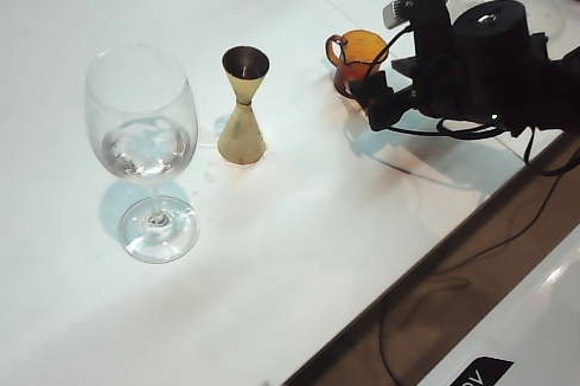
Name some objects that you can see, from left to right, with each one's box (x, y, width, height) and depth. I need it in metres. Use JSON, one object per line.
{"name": "clear wine glass", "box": [85, 45, 113, 218], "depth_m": 0.356}
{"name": "gold jigger", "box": [218, 46, 51, 119], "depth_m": 0.564}

